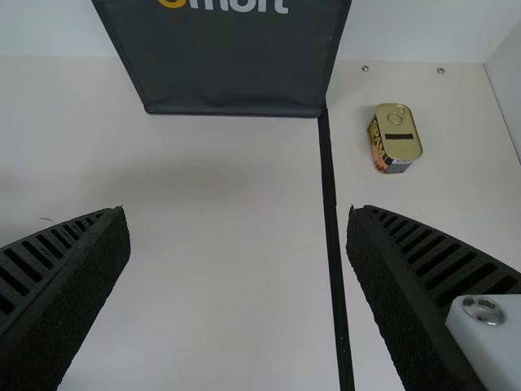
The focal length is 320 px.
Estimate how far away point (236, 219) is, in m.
0.45
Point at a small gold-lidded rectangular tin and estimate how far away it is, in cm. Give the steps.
Pixel: (393, 133)
Edges: (382, 104), (403, 171)
Size in the image = sqrt((403 - 382)**2 + (171 - 104)**2) = 70 px
Real size ~ 10.7 cm
Depth = focal length * real size / size in the image = 320 * 10.7 / 70 = 48.9 cm
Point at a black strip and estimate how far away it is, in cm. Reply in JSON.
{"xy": [346, 376], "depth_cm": 37.5}
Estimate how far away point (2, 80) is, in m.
0.55
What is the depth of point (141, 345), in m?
0.38
